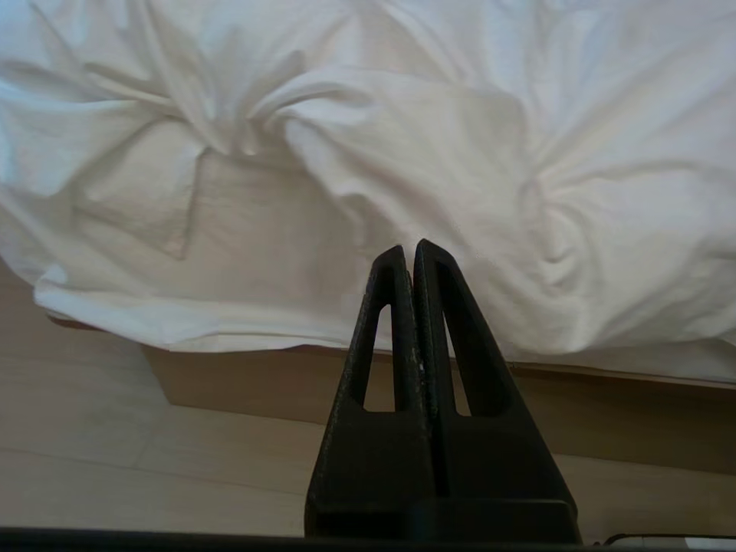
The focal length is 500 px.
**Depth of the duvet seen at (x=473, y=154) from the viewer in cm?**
31.8

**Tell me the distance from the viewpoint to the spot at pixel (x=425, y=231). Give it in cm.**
33.0

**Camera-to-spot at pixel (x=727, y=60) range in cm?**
40.5

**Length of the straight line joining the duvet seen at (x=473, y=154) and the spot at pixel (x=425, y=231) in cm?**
5.7

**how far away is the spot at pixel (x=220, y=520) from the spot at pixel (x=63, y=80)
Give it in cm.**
66.1

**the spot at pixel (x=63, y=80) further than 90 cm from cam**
nope

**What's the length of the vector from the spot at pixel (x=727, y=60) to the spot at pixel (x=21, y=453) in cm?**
114.2

